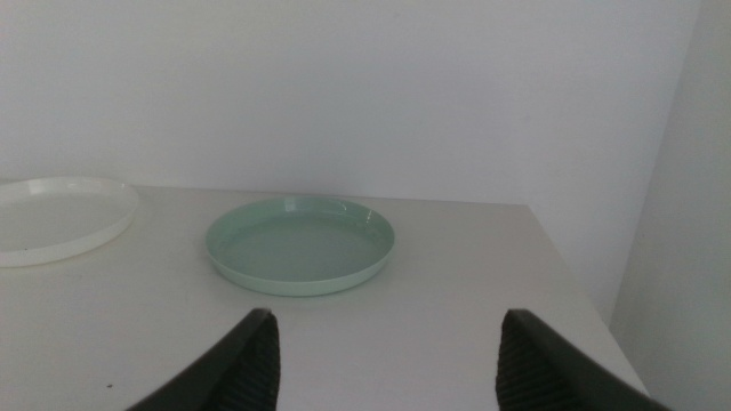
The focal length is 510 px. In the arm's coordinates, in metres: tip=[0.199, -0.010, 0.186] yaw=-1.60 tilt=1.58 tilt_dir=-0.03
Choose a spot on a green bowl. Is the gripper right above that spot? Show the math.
Green bowl: pixel (299, 242)
Where the gripper would land: below the picture
Offset right in the picture ≈ -0.076 m
Offset up in the picture ≈ 0.393 m
Picture right, in the arm's axes = (cos(yaw), sin(yaw)) = (cos(-1.60), sin(-1.60)) = (-0.029, -1.000)
Picture up, in the arm's axes = (-sin(yaw), cos(yaw)) = (1.000, -0.029)
Move = offset right × picture right + offset up × picture up = -0.076 × (-0.029, -1.000) + 0.393 × (1.000, -0.029) = (0.395, 0.065) m
New position = tip + move = (0.199, -0.010) + (0.395, 0.065) = (0.594, 0.055) m
Length of the move = √(0.395² + 0.065²) = 0.400 m
Lined up (within 0.02 m)? 0.400 ≥ 0.02, so no
